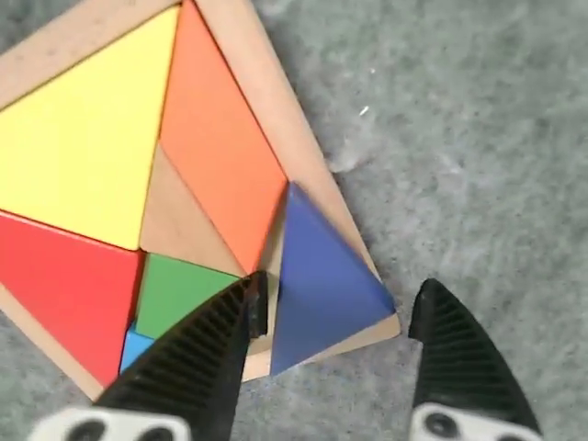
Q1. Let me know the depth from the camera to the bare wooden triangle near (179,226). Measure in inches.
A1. 5.3in.

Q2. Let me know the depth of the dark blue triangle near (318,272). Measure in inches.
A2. 5.0in.

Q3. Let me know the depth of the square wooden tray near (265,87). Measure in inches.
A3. 4.6in.

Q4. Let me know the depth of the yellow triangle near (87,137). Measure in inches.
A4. 4.8in.

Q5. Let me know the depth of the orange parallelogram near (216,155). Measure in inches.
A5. 4.9in.

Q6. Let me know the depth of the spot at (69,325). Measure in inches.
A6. 6.0in.

